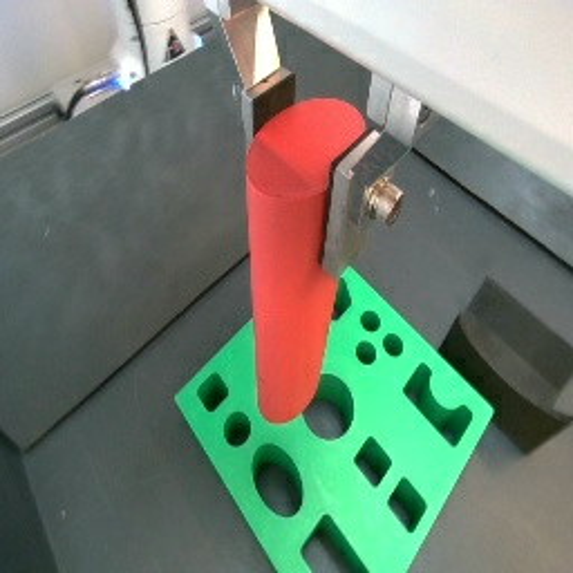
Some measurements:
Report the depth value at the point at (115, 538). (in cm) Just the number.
34.9
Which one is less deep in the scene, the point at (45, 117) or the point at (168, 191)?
point at (168, 191)
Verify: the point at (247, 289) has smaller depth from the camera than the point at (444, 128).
yes
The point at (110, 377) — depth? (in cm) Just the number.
42.9
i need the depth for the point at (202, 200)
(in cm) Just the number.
46.0
